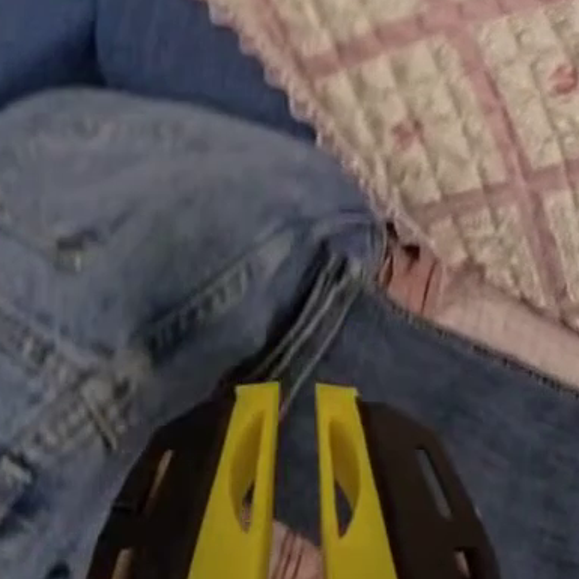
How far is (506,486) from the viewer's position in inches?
18.07

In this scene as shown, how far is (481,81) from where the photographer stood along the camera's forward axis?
0.516 meters

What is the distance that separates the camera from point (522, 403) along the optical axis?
1.807 ft

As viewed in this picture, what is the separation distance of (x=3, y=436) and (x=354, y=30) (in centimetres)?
60.3

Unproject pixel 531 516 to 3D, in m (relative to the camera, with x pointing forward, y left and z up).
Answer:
(0.440, -0.321, -0.278)

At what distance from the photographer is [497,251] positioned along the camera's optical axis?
62.3 centimetres

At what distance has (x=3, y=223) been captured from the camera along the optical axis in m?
0.360

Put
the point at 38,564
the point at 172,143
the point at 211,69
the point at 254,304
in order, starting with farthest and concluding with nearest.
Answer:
1. the point at 211,69
2. the point at 172,143
3. the point at 254,304
4. the point at 38,564

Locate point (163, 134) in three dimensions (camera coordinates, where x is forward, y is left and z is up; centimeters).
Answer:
(52.1, 15.7, 20.2)

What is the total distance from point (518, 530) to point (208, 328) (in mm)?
449

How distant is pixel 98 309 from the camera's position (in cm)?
28.0

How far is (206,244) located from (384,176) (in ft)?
1.164

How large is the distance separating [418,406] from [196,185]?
361mm

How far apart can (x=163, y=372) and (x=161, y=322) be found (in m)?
0.037

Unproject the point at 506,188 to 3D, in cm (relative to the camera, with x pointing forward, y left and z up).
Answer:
(55.8, -30.1, 15.5)

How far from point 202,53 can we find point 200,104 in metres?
0.080

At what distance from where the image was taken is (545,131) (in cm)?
50.8

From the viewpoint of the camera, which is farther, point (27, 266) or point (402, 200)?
point (402, 200)

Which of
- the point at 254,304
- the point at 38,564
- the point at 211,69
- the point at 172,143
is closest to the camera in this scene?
the point at 38,564

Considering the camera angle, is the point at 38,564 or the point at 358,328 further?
the point at 358,328

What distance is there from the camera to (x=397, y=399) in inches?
19.52

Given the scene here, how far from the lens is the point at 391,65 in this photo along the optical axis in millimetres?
538

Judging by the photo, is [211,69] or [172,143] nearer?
[172,143]
